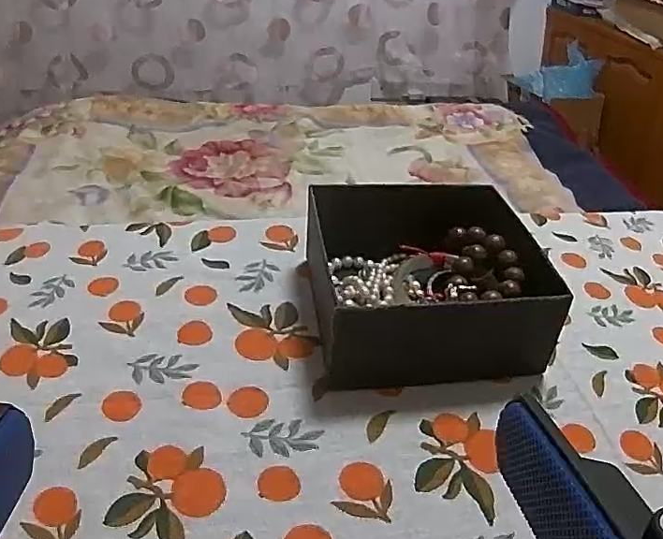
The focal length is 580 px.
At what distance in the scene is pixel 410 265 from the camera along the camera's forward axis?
0.355 metres

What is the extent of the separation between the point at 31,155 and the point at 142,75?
1069 mm

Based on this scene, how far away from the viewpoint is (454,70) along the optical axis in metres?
2.213

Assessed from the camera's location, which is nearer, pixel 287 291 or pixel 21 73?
pixel 287 291

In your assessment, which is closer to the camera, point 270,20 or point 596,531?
point 596,531

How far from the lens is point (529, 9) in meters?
2.146

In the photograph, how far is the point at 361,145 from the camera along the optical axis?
4.301 feet

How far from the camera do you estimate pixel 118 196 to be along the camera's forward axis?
1041mm

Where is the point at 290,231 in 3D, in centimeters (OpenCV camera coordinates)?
(-3.1, -2.9, 43.4)

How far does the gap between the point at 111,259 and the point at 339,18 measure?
192.0cm

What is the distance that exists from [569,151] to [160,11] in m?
1.491

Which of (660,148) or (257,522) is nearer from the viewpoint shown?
(257,522)

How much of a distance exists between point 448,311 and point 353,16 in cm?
202.8

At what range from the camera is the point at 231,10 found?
195.5 centimetres

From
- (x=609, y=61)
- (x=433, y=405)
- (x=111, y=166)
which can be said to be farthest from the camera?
(x=609, y=61)

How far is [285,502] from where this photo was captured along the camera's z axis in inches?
9.54

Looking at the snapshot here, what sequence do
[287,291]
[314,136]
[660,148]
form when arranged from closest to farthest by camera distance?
[287,291]
[314,136]
[660,148]

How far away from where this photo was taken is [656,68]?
159.0 centimetres

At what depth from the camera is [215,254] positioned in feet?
1.314

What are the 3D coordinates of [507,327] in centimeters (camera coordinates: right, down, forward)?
(9.2, 3.0, 29.0)

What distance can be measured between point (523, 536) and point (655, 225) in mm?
370

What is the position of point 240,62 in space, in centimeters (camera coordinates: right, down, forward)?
(-33.7, -78.8, 207.1)
